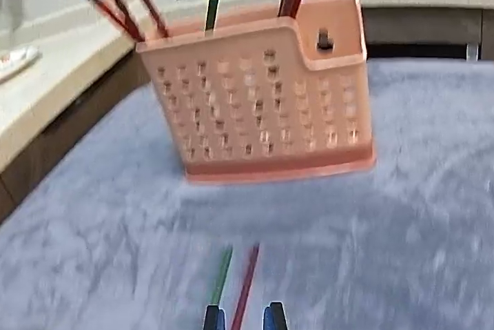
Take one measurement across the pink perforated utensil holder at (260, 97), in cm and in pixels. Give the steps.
Physical size ~ 15.8 cm
Edges: (245, 8), (269, 180)
Size in the image = sqrt((269 - 245)**2 + (180 - 8)**2) = 174 px
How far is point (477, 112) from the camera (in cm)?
40.1
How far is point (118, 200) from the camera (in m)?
0.420
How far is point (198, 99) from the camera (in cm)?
35.1
